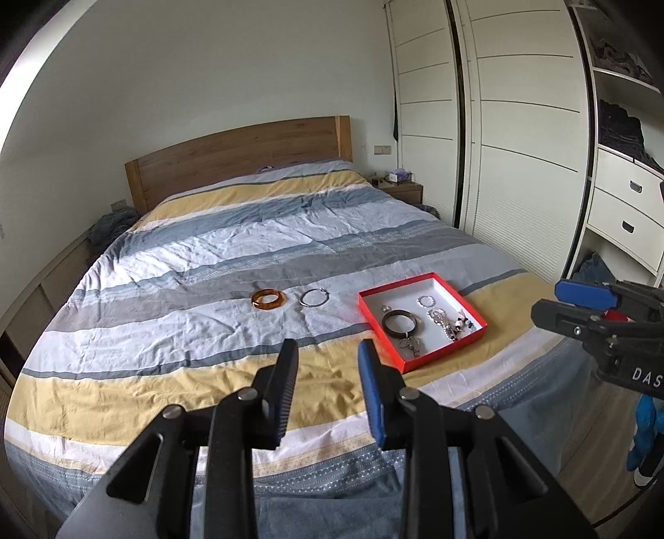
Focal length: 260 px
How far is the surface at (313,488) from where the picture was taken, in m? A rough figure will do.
~0.24 m
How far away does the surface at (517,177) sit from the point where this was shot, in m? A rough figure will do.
~1.04 m
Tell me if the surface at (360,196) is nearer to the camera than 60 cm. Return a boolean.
False
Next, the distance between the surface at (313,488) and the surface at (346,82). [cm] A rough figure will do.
~238 cm
